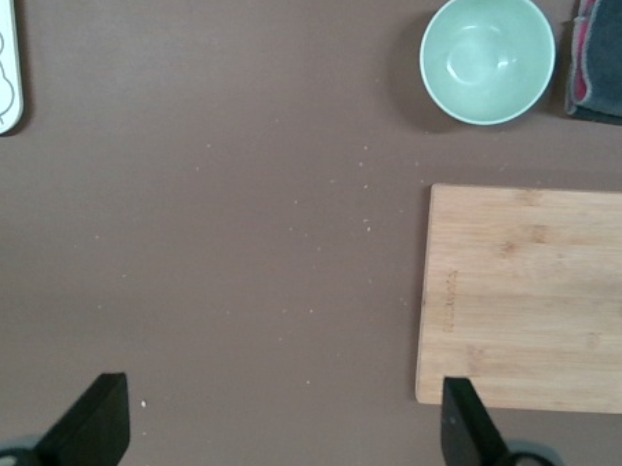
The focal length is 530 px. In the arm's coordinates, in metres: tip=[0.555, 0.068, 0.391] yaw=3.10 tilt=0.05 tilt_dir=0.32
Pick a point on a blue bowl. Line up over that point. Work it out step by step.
Blue bowl: at (489, 41)
Going straight down, the gripper lands at: (329, 202)
Gap right in the image ≈ 0.156 m
Gap up in the image ≈ 0.158 m
Image right, in the arm's axes = (cos(yaw), sin(yaw)) = (cos(3.10), sin(3.10)) = (-0.999, 0.042)
Image up, in the arm's axes = (-sin(yaw), cos(yaw)) = (-0.042, -0.999)
Move = gap right × image right + gap up × image up = 0.156 × (-0.999, 0.042) + 0.158 × (-0.042, -0.999) = (-0.162, -0.151) m
Goal = tip + move = (0.555, 0.068) + (-0.162, -0.151) = (0.393, -0.083) m
Length of the move = √((-0.162)² + (-0.151)²) = 0.221 m
Lined up before the move (within 0.02 m)? 0.221 ≥ 0.02, so no
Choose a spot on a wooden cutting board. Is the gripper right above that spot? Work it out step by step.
Wooden cutting board: at (537, 282)
Going straight down, the gripper lands at: (329, 202)
Gap right in the image ≈ 0.215 m
Gap up in the image ≈ -0.083 m
Image right, in the arm's axes = (cos(yaw), sin(yaw)) = (cos(3.10), sin(3.10)) = (-0.999, 0.042)
Image up, in the arm's axes = (-sin(yaw), cos(yaw)) = (-0.042, -0.999)
Move = gap right × image right + gap up × image up = 0.215 × (-0.999, 0.042) + (-0.083) × (-0.042, -0.999) = (-0.211, 0.092) m
Goal = tip + move = (0.555, 0.068) + (-0.211, 0.092) = (0.344, 0.160) m
Length of the move = √((-0.211)² + 0.092²) = 0.230 m
Lined up (within 0.02 m)? 0.230 ≥ 0.02, so no
